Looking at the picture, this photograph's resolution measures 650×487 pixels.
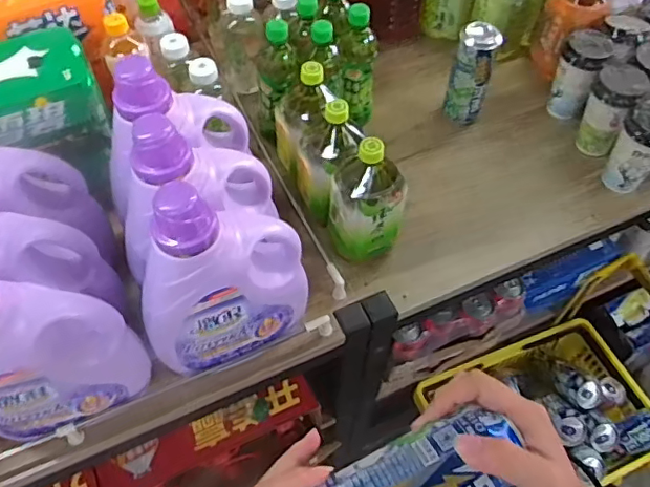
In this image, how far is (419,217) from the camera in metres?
0.948

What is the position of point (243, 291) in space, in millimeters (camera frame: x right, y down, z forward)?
(-90, 53, 651)

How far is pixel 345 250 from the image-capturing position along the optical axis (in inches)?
33.46

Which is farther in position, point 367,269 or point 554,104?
point 554,104

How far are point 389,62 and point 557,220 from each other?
0.449 m

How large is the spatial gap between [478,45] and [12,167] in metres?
0.682

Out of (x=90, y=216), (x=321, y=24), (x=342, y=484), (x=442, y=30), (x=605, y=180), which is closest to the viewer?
(x=342, y=484)

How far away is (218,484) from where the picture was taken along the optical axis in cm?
100.6

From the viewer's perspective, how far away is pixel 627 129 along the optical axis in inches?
34.11

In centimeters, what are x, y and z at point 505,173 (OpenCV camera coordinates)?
(30.8, -11.9, 100.3)

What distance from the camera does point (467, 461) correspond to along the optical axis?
0.347 m

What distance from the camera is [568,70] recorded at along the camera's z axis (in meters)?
0.968

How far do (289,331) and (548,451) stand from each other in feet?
1.462

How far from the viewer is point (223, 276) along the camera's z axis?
2.021ft

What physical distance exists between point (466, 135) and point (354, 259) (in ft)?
1.181

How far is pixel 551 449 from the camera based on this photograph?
356 mm

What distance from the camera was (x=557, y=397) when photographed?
1104 mm

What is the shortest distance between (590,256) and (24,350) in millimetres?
1008

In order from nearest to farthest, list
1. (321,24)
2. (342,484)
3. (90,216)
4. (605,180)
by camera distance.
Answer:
(342,484)
(90,216)
(321,24)
(605,180)

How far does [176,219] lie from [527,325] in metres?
0.878

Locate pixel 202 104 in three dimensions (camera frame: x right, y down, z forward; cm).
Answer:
(-15.4, -17.6, 74.5)

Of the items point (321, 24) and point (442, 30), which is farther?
point (442, 30)
